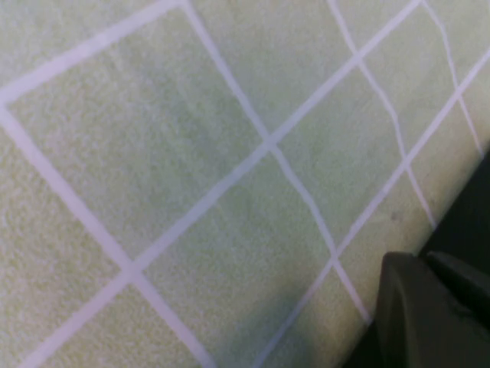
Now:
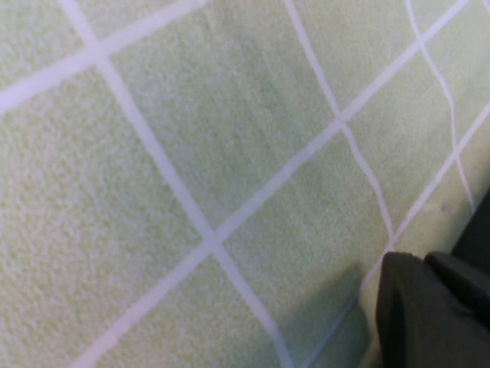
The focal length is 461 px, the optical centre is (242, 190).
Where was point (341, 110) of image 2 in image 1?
[269, 133]
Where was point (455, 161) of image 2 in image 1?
[405, 171]
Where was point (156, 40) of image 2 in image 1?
[59, 84]
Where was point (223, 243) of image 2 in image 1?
[142, 272]
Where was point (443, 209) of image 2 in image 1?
[394, 219]
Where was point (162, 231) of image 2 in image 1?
[74, 265]
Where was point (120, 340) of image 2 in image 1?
out of view
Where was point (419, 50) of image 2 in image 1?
[356, 66]
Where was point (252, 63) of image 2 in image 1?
[166, 96]
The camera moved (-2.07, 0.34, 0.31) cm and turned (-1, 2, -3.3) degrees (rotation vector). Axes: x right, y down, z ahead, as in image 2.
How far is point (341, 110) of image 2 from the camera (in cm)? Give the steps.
Same point in image 1: (269, 133)
Lens distortion: small
Without the rotation = (269, 133) rotated by (1, -2, 3.3) degrees = (256, 126)
Parallax in x = 256 − 341 = -85 px
Pixels from centre = 256 − 242 = 14 px
Depth = (focal length × move right − pixels from centre × move ahead) / parallax = (461 × (-2.07) − 14 × 0.31) / (-85) = (-954.27 − 4.34) / (-85) = -958.61 / (-85) = 11.3 cm
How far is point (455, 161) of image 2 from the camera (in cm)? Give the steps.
Same point in image 1: (405, 171)
Lens distortion: small
Without the rotation = (405, 171) rotated by (1, -2, 3.3) degrees = (388, 172)
Parallax in x = 388 − 455 = -67 px
Pixels from centre = 388 − 242 = 146 px
Depth = (focal length × move right − pixels from centre × move ahead) / parallax = (461 × (-2.07) − 146 × 0.31) / (-67) = (-954.27 − 45.26) / (-67) = -999.53 / (-67) = 14.9 cm
